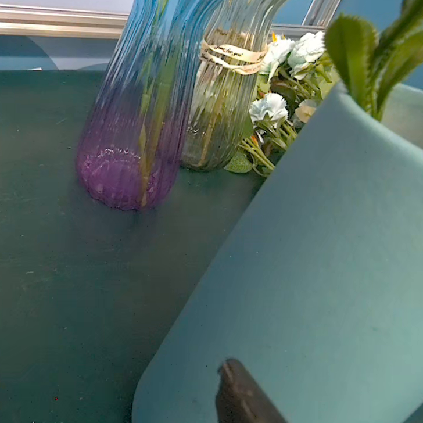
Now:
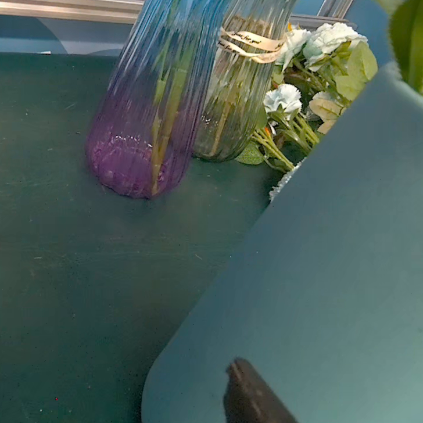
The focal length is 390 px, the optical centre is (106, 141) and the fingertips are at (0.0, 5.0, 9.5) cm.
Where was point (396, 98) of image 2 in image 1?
[342, 114]
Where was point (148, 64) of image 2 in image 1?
[133, 79]
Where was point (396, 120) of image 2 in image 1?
[342, 135]
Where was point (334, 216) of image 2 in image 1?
[295, 224]
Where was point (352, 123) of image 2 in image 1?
[308, 138]
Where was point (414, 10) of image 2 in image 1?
[341, 36]
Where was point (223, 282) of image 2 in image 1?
[201, 289]
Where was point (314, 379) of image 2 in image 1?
[289, 378]
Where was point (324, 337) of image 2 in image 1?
[291, 338]
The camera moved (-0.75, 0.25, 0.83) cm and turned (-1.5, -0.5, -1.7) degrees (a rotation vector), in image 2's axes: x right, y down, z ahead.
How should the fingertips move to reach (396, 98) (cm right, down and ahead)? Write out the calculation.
Same point in image 1: (342, 114)
Lens distortion: small
Without the rotation = (342, 114) rotated by (1.5, 0.5, 1.7) degrees = (348, 111)
Parallax in x = 348 - 396 = -48 px
Pixels from centre = 348 - 106 = 242 px
Depth = (focal length * move right - pixels from centre * move ahead) / parallax = (390 * (-0.75) - 242 * 0.83) / (-48) = (-292.5 - 200.86) / (-48) = -493.36 / (-48) = 10.3 cm
Right of the camera = (x - centre x) * depth / focal length = (396 - 106) * 10.3 / 390 = 7.7 cm
Down from the camera = (y - centre y) * depth / focal length = (98 - 141) * 10.3 / 390 = -1.1 cm
Offset = (right, down, depth) - fingertips = (7.7, -1.1, 10.3) - (0.0, 5.0, 9.5) = (7.7, -6.1, 0.8) cm
Would closing now pinch that exact spot? no
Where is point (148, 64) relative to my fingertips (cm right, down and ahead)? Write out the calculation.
Same point in image 1: (133, 79)
Lens distortion: small
Without the rotation = (133, 79) rotated by (1.5, 0.5, 1.7) degrees = (139, 69)
Parallax in x = 139 - 148 = -9 px, too small to triangulate
Estimated depth: about 31.2 cm
Right of the camera: about 3.3 cm
Down from the camera: about -5.8 cm
Offset = (right, down, depth) - fingertips = (3.3, -5.8, 31.2) - (0.0, 5.0, 9.5) = (3.3, -10.8, 21.7) cm
Would closing now pinch that exact spot? no
